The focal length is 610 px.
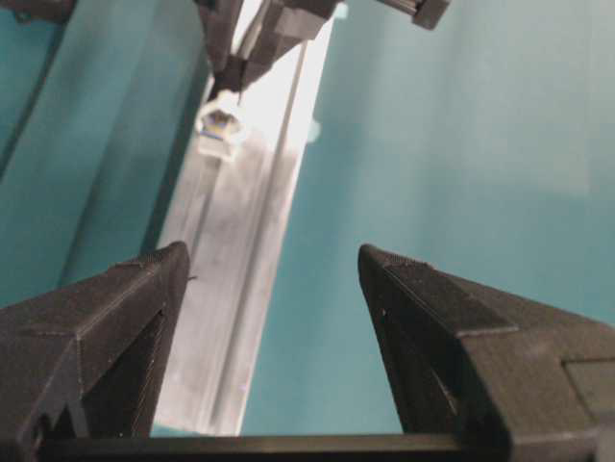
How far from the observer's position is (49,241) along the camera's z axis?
312mm

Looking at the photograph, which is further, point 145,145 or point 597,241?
point 597,241

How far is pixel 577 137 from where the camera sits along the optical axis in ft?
1.352

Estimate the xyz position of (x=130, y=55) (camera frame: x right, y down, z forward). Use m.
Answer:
(-0.096, -0.100, 0.355)

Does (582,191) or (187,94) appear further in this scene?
(582,191)

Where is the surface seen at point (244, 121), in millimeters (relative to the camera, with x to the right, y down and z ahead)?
(-24, -51, 295)

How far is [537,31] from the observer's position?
43.5 cm

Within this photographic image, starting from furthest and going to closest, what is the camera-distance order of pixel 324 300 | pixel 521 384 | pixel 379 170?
pixel 379 170 > pixel 324 300 > pixel 521 384

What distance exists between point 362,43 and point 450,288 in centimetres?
31.7

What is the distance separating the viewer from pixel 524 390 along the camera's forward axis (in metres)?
0.074

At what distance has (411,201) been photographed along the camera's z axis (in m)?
0.367

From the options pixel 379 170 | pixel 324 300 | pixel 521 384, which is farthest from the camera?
pixel 379 170

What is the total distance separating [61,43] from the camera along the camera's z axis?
0.348 m

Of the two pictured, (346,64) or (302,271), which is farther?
(346,64)

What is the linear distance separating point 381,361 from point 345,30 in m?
0.211

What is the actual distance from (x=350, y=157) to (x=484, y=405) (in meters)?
0.300

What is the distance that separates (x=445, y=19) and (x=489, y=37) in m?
0.034

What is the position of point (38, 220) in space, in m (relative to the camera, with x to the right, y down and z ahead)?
(-0.132, -0.003, 0.314)

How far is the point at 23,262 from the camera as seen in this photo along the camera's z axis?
1.003 feet

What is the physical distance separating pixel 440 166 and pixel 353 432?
0.168 m

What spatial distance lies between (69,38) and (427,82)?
0.725ft

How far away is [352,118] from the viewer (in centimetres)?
37.6

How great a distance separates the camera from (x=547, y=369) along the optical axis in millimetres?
77
